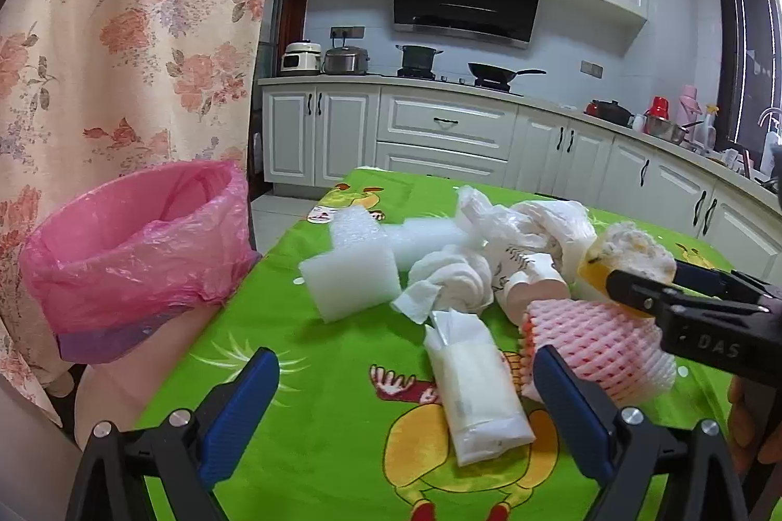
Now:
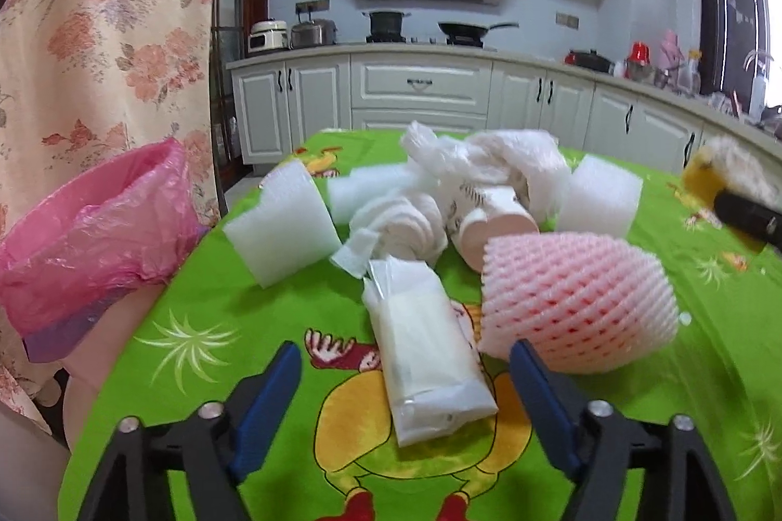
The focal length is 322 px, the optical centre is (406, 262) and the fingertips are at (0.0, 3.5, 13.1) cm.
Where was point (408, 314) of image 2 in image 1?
[467, 359]
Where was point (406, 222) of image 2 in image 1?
[464, 279]
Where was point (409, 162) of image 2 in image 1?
[460, 220]
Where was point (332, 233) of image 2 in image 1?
[396, 281]
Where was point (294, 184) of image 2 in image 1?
[362, 232]
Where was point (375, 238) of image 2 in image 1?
[435, 291]
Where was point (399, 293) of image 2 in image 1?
[460, 342]
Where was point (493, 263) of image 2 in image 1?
[540, 325]
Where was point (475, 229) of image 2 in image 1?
[518, 289]
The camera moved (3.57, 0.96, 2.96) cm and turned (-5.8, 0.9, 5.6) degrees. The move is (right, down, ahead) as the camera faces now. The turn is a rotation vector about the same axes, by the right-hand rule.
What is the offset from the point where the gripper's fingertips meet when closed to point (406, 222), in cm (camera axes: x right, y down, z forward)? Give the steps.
Match in image 1: (464, 279)
Lens distortion: small
Without the rotation = (464, 279) rotated by (5.8, -0.9, -5.6) degrees = (459, 241)
Parallax in x = 459 - 406 = 53 px
Pixels from centre = 459 - 406 = 53 px
Depth = (focal length * move right - pixels from centre * move ahead) / parallax = (322 * 3.57 - 53 * 2.96) / 53 = (1149.54 - 156.88) / 53 = 992.66 / 53 = 18.7 cm
Right of the camera = (x - centre x) * depth / focal length = (406 - 406) * 18.7 / 322 = 0.0 cm
Down from the camera = (y - centre y) * depth / focal length = (222 - 262) * 18.7 / 322 = -2.3 cm
Offset = (right, down, depth) - fingertips = (0.0, -2.3, 18.7) - (0.0, 3.5, 13.1) = (0.0, -5.8, 5.6) cm
Would the fingertips close on that exact spot? no
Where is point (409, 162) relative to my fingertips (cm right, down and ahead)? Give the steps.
Match in image 1: (460, 220)
Lens distortion: small
Without the rotation = (460, 220) rotated by (5.8, -0.9, -5.6) degrees = (450, 182)
Parallax in x = 450 - 409 = 41 px
Pixels from centre = 450 - 406 = 44 px
Depth = (focal length * move right - pixels from centre * move ahead) / parallax = (322 * 3.57 - 44 * 2.96) / 41 = (1149.54 - 130.24) / 41 = 1019.3 / 41 = 24.9 cm
Right of the camera ≈ 0.3 cm
Down from the camera ≈ -8.0 cm
Offset = (right, down, depth) - fingertips = (0.3, -8.0, 24.9) - (0.0, 3.5, 13.1) = (0.3, -11.5, 11.8) cm
Would the fingertips close on that exact spot? no
